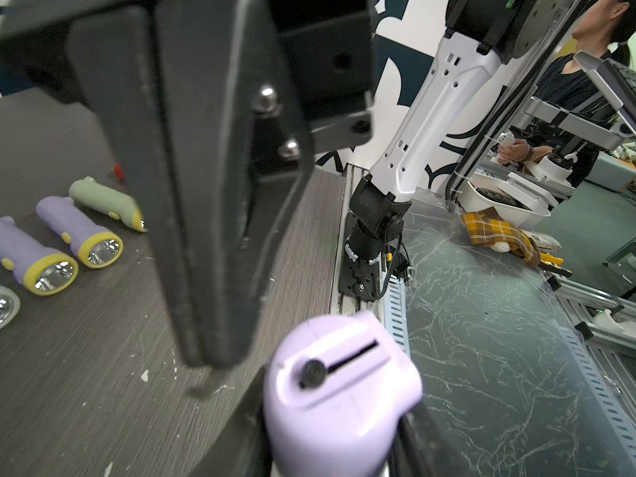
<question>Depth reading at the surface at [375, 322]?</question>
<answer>3.1 inches.</answer>
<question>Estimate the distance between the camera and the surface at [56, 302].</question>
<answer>12.7 inches.</answer>
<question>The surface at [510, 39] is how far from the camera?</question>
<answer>10.9 inches.</answer>
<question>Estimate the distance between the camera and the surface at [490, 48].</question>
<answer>11.0 inches.</answer>
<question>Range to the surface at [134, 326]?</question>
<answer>12.9 inches.</answer>
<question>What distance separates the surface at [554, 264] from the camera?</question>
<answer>25.2 inches.</answer>
